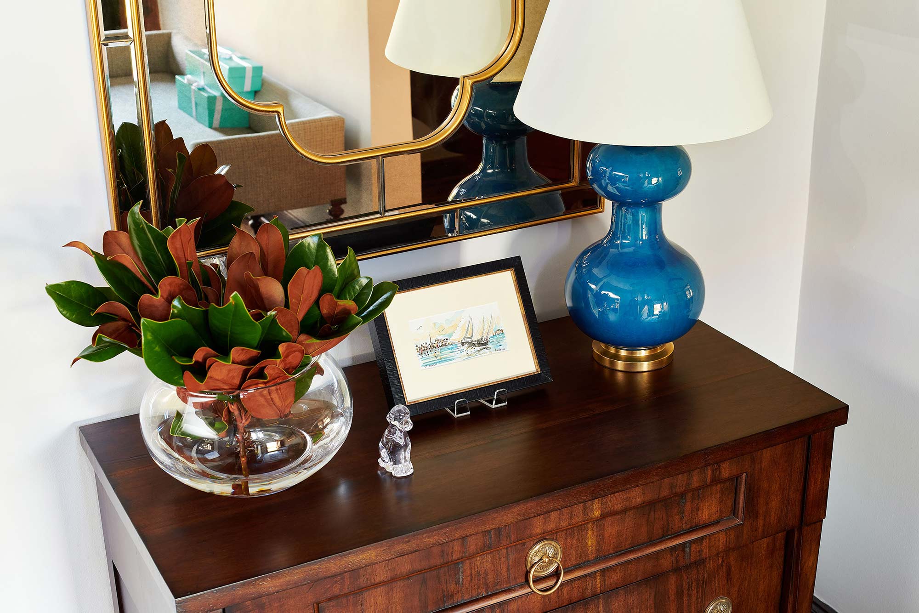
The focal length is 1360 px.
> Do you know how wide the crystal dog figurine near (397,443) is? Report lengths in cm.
4.1
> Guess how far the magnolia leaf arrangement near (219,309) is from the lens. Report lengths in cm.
157.0
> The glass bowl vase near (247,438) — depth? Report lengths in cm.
170.3
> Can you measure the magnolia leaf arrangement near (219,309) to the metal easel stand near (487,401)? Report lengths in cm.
50.8
